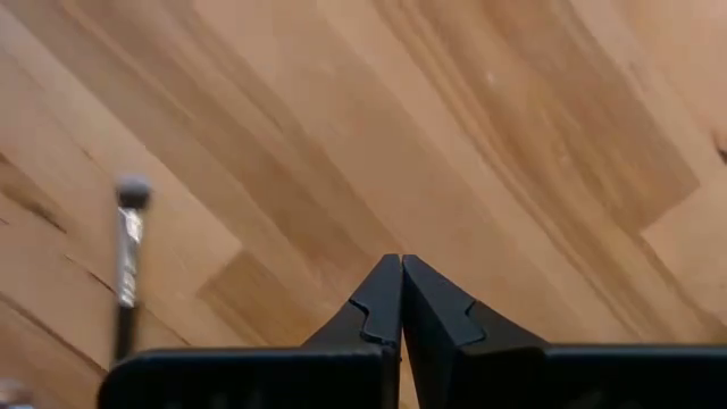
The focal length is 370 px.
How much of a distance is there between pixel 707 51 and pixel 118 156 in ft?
0.82

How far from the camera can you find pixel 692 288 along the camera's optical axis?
17.7cm

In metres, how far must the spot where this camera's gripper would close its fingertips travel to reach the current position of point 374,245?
0.06

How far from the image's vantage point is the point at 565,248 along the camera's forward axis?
17.1 cm

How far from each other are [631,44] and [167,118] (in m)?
0.20

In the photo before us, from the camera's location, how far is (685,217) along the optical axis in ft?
0.56

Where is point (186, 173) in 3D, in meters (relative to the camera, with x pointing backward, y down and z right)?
(-0.157, -0.014, -0.078)

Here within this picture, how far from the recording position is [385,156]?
15.9cm

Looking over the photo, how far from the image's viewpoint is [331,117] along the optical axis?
15.5 cm

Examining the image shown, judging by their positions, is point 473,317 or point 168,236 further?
point 168,236

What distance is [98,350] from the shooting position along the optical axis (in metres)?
0.17

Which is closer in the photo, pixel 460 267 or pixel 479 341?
pixel 479 341

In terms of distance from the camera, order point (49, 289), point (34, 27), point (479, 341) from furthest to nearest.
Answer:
1. point (49, 289)
2. point (34, 27)
3. point (479, 341)

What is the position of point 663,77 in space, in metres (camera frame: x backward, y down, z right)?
(-0.156, -0.055, 0.126)

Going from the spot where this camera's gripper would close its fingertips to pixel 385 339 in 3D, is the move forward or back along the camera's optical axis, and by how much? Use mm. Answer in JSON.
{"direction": "back", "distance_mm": 49}

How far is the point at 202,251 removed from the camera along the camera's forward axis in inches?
6.47

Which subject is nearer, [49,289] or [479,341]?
[479,341]

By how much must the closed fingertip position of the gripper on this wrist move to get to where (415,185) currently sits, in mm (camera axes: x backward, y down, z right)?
(-53, -27, 9)

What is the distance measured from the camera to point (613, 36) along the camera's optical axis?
0.500ft

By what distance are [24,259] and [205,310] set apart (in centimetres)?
8.0

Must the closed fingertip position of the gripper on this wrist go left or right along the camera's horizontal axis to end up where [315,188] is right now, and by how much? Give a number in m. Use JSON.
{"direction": "left", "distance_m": 0.034}

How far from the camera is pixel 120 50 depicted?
0.15 meters

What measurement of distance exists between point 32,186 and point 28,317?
0.201 feet

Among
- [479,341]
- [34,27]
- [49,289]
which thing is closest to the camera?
[479,341]

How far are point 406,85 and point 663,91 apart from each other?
11.2 centimetres

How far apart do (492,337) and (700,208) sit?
172 millimetres

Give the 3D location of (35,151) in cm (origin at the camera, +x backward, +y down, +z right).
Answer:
(-15.2, -2.3, -13.9)
